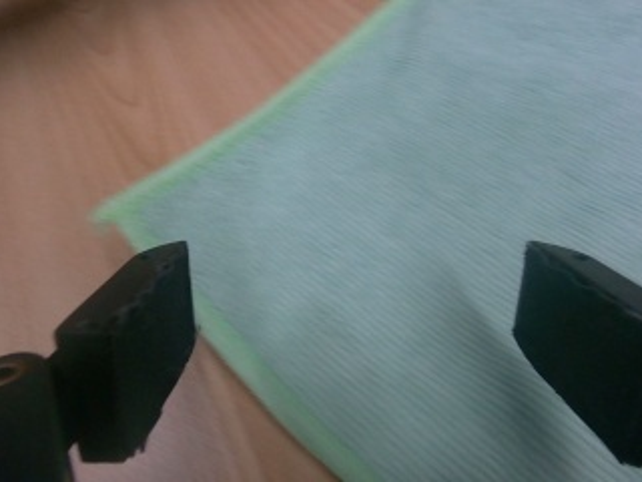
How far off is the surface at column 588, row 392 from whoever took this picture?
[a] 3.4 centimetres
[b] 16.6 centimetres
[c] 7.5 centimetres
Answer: c
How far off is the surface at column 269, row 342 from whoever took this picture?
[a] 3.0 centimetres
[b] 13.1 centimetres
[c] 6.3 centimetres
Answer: b
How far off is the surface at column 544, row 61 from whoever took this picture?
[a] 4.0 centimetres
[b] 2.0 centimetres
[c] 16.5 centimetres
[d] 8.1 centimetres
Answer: c
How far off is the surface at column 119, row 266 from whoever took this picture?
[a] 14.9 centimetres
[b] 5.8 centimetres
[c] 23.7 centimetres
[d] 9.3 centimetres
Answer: a
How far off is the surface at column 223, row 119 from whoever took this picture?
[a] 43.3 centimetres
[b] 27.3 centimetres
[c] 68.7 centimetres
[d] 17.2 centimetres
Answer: d
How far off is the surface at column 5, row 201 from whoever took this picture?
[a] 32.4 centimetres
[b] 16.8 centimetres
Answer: b
